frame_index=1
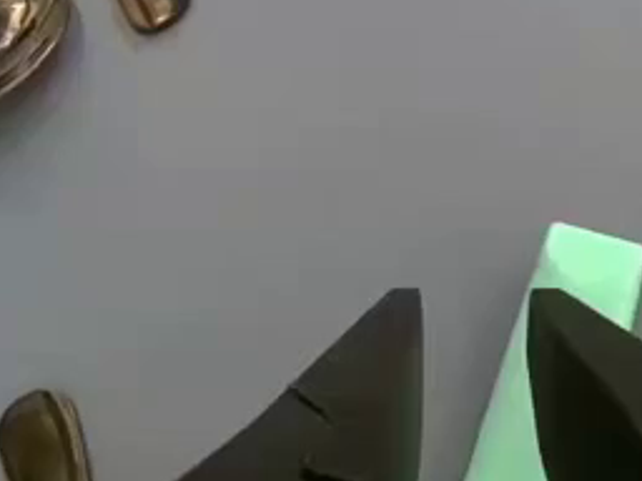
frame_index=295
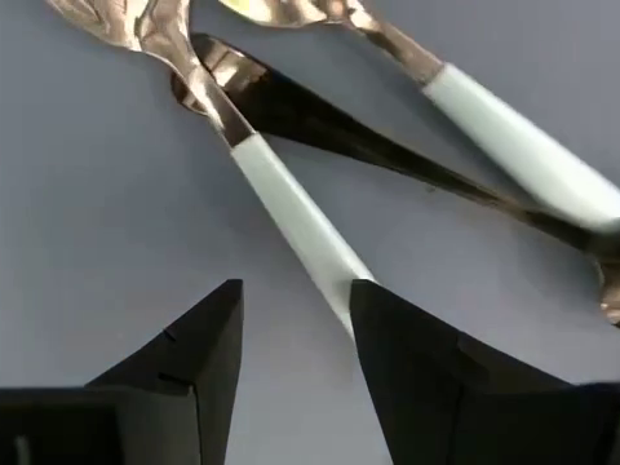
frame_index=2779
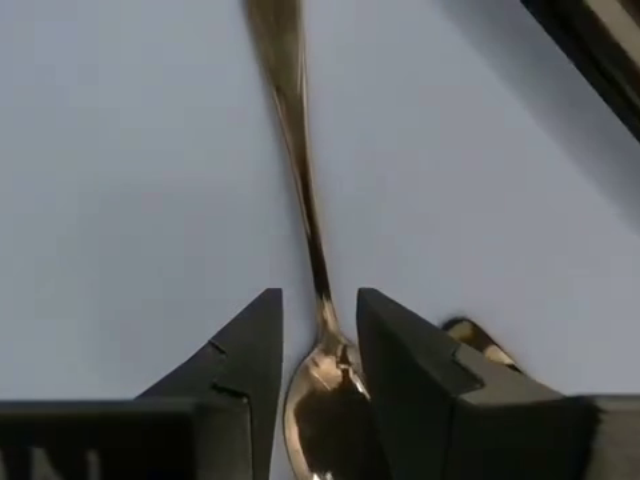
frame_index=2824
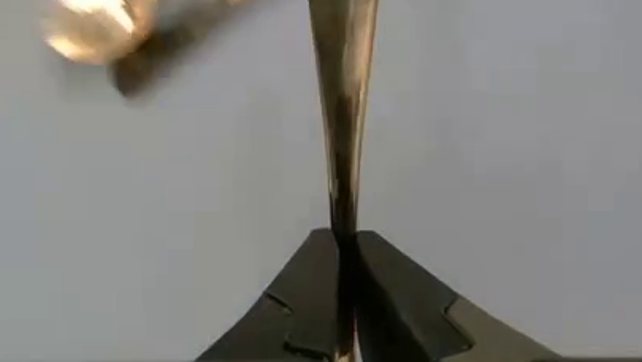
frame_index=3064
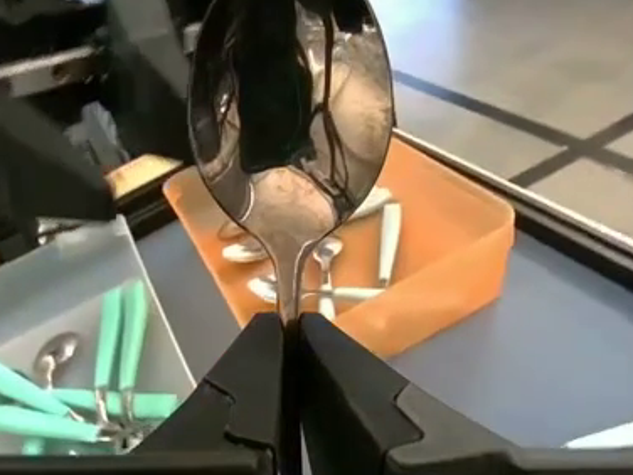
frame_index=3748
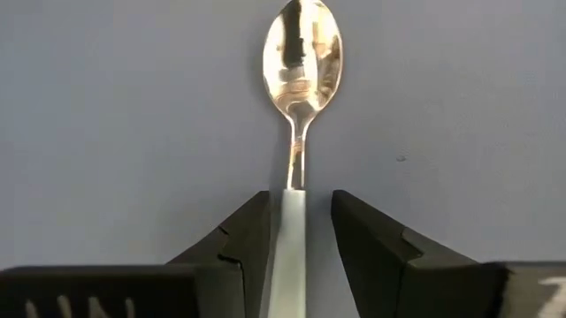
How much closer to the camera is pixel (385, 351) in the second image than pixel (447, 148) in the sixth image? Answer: 2.1 cm
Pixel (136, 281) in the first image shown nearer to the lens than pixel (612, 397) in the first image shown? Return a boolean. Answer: false
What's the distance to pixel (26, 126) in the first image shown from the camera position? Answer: ~20.7 cm
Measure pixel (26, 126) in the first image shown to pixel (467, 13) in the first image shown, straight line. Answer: ~11.1 cm
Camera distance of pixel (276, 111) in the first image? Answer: ~18.7 cm
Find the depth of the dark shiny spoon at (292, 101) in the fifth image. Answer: ~10.4 cm
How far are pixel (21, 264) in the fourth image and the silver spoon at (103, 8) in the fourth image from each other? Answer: ~11.0 cm
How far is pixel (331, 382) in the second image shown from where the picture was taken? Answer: ~14.7 cm
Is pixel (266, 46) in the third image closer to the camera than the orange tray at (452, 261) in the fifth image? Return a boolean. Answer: true
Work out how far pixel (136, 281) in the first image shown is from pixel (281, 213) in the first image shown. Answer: ~3.5 cm
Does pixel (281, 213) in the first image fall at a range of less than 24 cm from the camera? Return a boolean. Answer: true
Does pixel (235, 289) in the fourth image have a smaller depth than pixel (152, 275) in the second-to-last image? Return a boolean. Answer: true
